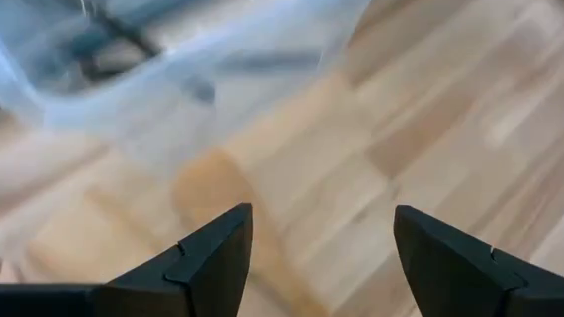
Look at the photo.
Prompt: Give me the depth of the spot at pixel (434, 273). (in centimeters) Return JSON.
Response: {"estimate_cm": 7.6}

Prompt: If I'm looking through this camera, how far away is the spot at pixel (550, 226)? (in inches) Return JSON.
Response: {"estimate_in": 12.3}

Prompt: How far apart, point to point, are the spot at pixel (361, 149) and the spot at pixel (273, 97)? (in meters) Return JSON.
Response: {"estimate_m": 0.104}

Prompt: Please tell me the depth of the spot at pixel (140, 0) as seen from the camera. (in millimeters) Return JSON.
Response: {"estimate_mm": 347}

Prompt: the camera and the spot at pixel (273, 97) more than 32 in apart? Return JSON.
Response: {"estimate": false}

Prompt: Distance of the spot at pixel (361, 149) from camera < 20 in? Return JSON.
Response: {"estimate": true}

